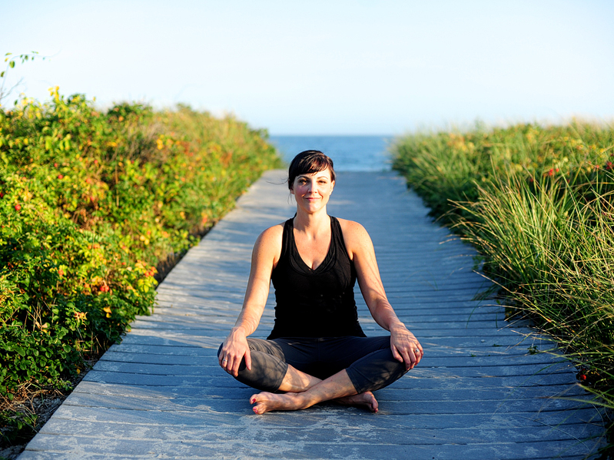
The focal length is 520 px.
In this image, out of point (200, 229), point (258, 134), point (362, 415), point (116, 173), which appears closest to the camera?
point (362, 415)

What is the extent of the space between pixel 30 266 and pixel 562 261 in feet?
11.9

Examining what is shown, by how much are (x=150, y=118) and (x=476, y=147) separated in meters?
5.45

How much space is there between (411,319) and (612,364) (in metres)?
1.73

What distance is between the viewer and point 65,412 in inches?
106

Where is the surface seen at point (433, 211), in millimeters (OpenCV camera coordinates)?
(1835, -269, 7539)

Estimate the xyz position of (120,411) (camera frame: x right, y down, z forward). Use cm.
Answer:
(-99, 96, 273)

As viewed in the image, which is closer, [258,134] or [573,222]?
[573,222]

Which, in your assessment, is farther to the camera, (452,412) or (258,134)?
(258,134)

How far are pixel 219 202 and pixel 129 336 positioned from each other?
4501mm

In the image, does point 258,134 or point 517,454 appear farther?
point 258,134

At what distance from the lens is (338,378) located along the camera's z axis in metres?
2.70

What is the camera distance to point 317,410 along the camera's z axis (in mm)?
2779

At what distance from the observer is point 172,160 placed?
6.86 m

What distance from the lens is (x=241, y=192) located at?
9.77 meters

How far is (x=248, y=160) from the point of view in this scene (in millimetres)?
11661

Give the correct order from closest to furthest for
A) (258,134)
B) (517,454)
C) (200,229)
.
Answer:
(517,454), (200,229), (258,134)

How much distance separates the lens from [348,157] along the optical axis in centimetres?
4132

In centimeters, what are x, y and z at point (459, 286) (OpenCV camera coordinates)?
(143, 53, 487)

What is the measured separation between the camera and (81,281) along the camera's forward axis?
3918 mm

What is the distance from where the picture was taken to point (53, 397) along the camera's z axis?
117 inches

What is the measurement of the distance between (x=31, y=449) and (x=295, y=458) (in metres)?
1.21

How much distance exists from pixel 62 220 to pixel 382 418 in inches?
122
